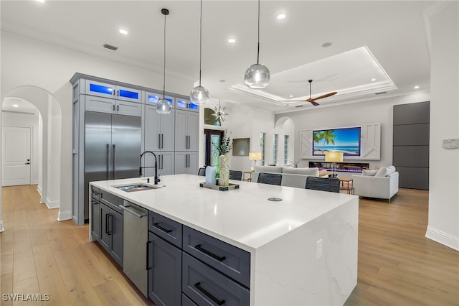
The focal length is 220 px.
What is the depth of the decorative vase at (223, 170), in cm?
248.6
